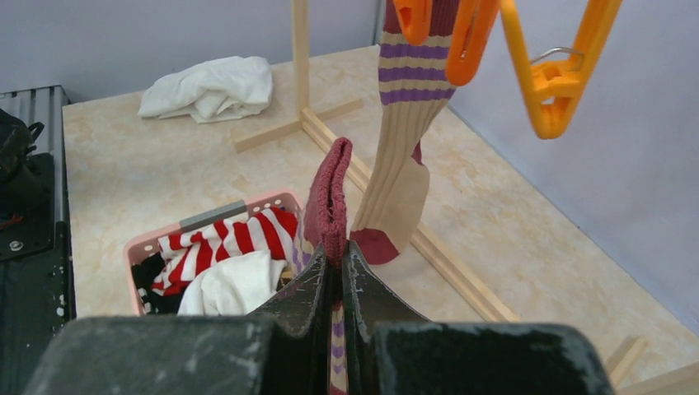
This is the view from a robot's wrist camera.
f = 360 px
To get the white cloth at (210,86) more centred, should the arm rotate the camera a bit right?
1. no 2. yes
1
Swinging the camera right or left: which one points it more away from the basket at (206,218)?
1. right 2. left
1
Suppose the white cloth at (210,86) and a cup placed at the exact middle of the image trade positions. Which way does the white cloth at (210,86) travel, left or right?
1. right 2. left
1
Is the pixel column number of the basket at (206,218) higher than that of the image's centre column?
1. no 2. yes
1
